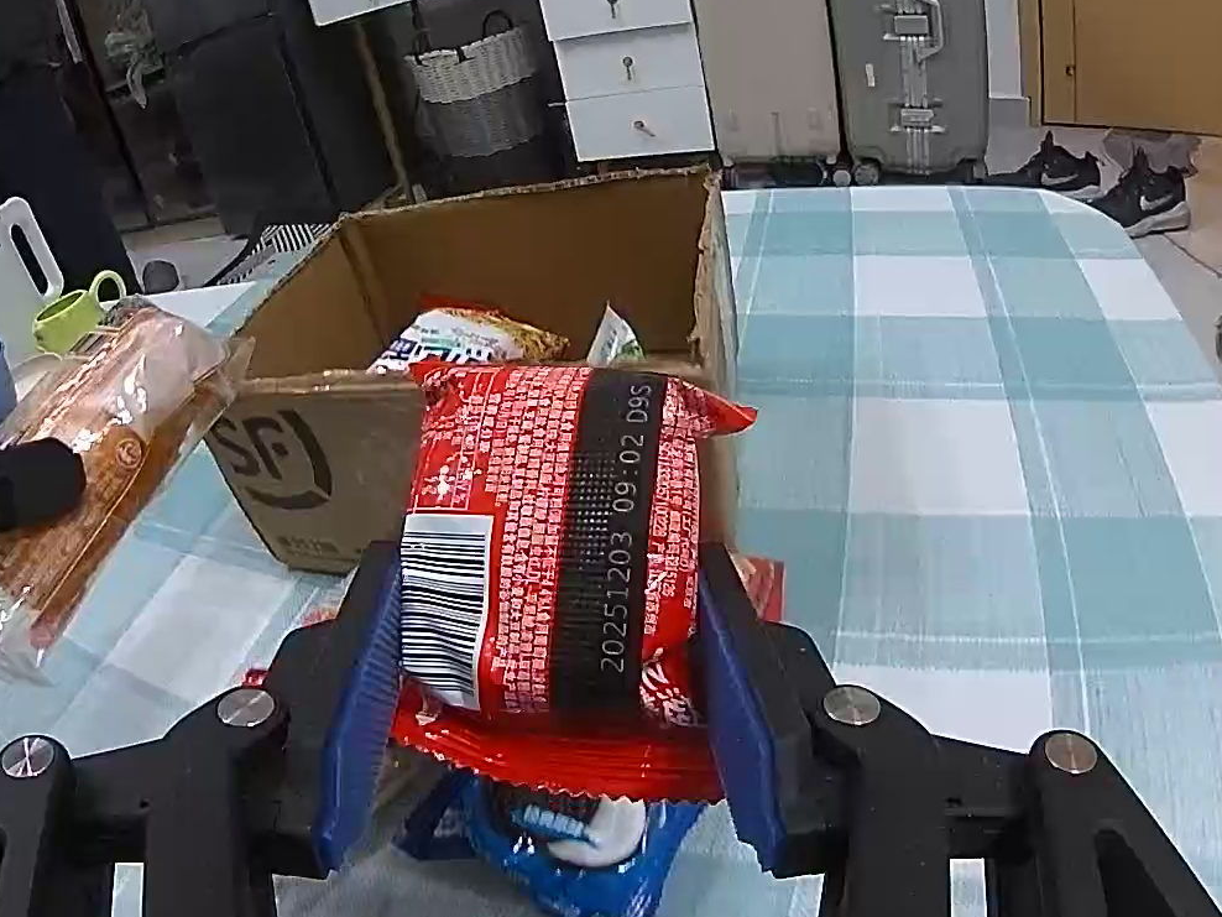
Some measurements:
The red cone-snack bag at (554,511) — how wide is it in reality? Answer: About 4.8 cm
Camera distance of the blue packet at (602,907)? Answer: About 18.4 cm
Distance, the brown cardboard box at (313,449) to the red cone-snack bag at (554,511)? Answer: About 20.8 cm
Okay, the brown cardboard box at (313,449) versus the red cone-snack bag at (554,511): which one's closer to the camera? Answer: The red cone-snack bag
